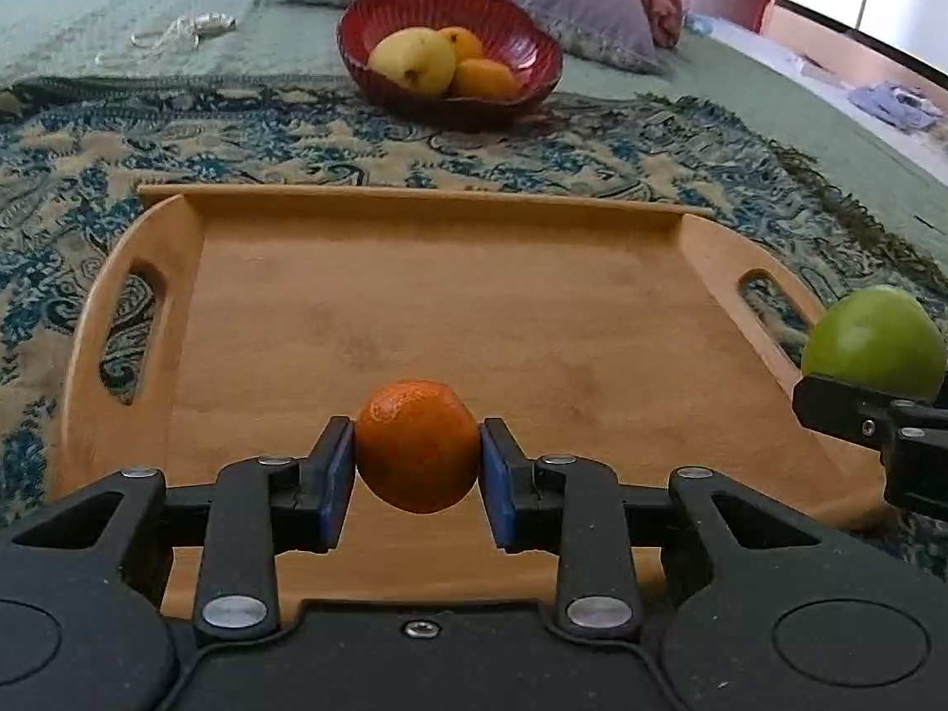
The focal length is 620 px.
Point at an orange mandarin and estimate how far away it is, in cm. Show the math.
Position in the image: (416, 444)
Endpoints: (417, 380), (417, 514)
Size in the image = 514 − 380 = 134 px
Physical size ≈ 3.2 cm
Distance = focal length × physical size / size in the image = 620 × 3.2 / 134 = 14.8 cm
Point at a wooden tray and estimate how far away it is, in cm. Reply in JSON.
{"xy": [424, 299], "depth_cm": 31.0}
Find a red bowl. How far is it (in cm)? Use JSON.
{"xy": [516, 41], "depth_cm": 59.7}
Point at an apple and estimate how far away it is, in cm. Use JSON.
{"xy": [873, 345], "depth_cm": 16.9}
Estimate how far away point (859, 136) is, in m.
0.80
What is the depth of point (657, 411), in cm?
26.4
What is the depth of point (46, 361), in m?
0.24
